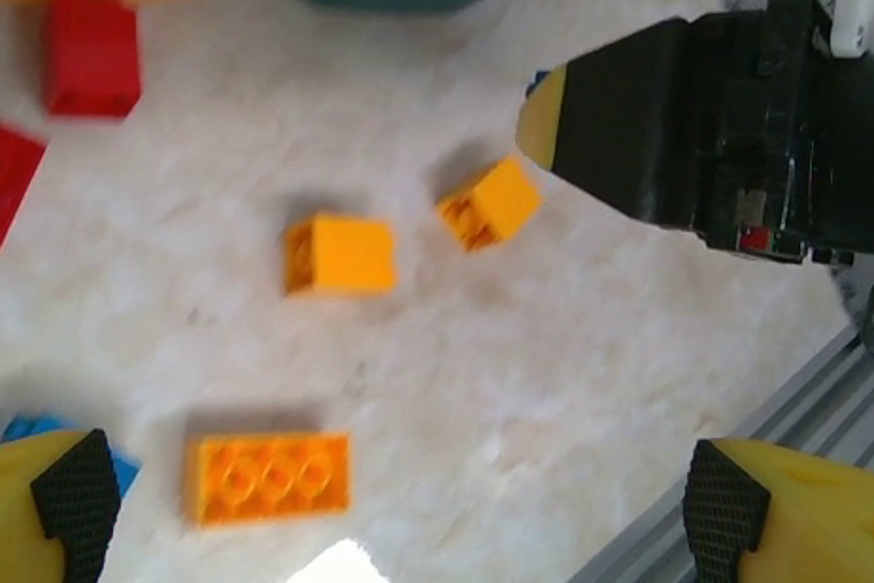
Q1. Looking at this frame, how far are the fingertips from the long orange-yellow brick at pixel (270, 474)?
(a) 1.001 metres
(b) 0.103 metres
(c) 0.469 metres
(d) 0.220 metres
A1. (d) 0.220 metres

